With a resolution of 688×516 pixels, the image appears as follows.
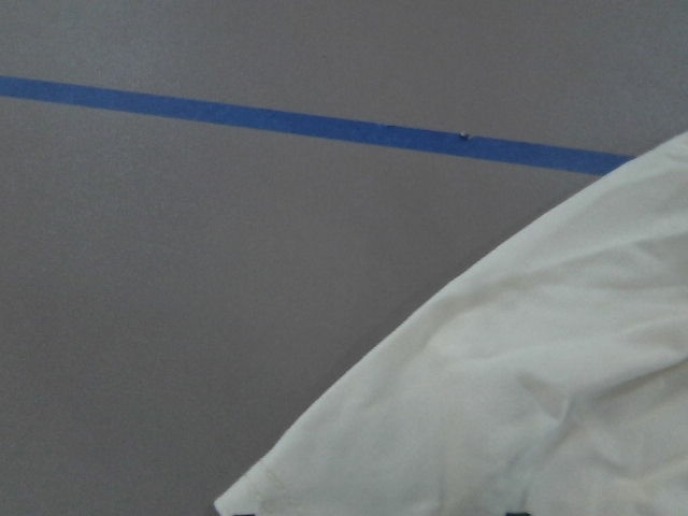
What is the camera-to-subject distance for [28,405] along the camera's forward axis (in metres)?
0.172

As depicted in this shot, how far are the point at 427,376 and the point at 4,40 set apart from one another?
0.237 meters

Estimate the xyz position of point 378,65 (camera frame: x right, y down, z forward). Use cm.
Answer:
(1.4, -8.2, 21.0)

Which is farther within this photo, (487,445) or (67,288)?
(67,288)

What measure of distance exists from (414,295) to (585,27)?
0.139 m

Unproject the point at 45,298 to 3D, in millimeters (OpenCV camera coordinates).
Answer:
(-111, 14, 185)

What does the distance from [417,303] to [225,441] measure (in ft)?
0.261

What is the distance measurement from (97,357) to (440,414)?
0.394 feet

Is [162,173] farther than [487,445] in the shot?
Yes

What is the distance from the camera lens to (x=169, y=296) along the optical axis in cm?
18.2

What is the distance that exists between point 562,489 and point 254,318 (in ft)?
0.371

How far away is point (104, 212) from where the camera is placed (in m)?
0.195

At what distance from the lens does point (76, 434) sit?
0.168m

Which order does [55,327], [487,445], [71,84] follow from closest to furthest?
[487,445]
[55,327]
[71,84]

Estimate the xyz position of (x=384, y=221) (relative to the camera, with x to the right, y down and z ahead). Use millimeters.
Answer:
(15, -15, 187)

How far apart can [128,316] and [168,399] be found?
0.034m

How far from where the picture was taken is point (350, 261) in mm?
183

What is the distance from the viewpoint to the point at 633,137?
0.631 ft

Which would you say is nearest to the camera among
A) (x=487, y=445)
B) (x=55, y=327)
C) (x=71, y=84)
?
(x=487, y=445)

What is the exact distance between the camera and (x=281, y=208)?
0.627 ft

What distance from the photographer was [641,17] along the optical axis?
21.1 cm

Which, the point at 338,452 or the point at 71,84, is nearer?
the point at 338,452

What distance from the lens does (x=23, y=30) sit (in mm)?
227
